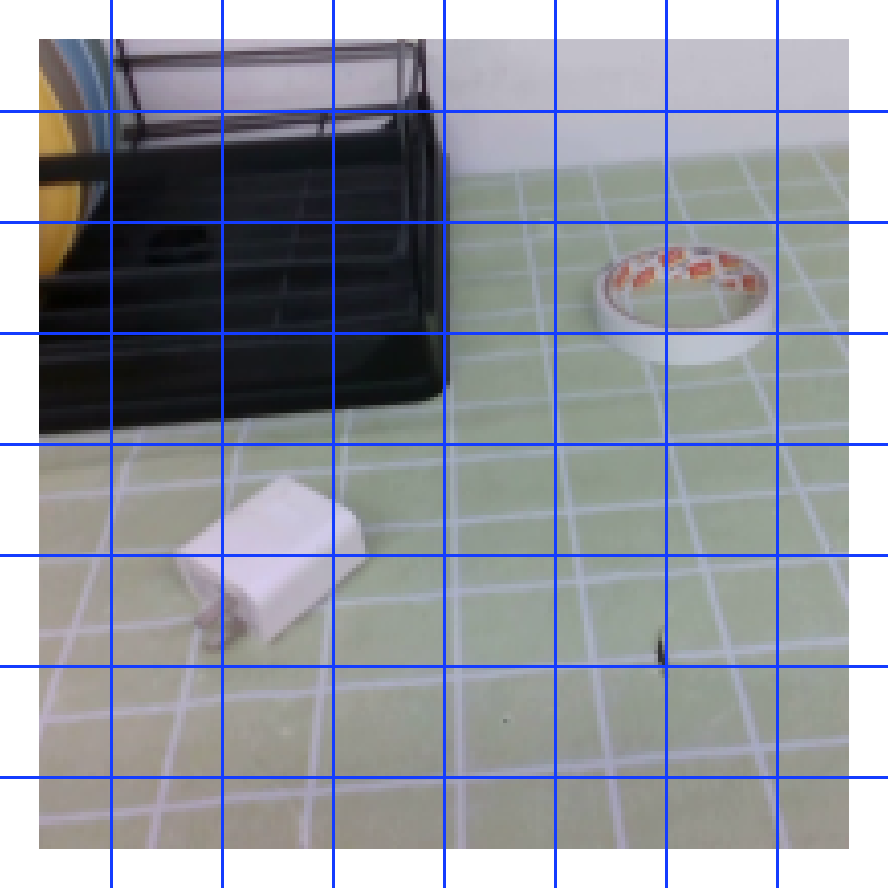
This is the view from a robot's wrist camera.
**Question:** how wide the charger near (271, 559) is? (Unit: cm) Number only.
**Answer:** 6.6

